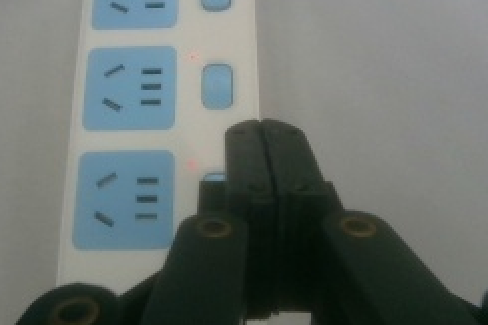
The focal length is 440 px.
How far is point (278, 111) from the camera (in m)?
0.193
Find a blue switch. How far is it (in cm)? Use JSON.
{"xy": [217, 87], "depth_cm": 16.5}
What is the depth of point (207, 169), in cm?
15.6
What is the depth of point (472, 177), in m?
0.182
